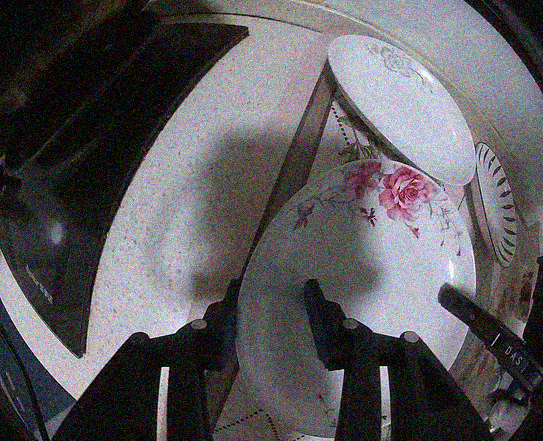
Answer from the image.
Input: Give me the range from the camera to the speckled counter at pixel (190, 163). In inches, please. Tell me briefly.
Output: I'd estimate 5.3 inches.
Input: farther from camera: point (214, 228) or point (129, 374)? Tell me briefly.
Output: It would be point (214, 228).
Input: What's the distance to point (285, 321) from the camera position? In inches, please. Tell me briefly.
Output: Roughly 4.5 inches.
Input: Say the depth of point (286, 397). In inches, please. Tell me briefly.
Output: The camera is 3.6 inches from point (286, 397).
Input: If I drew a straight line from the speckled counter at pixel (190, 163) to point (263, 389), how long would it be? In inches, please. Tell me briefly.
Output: Approximately 5.9 inches.
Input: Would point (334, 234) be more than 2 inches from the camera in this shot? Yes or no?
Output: Yes.
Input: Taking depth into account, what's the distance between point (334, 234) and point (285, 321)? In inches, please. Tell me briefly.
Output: It comes to 2.4 inches.
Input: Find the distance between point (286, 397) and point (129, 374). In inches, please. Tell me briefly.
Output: About 3.5 inches, straight-line.
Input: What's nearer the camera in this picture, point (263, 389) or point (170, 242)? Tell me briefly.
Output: Point (263, 389) is closest.
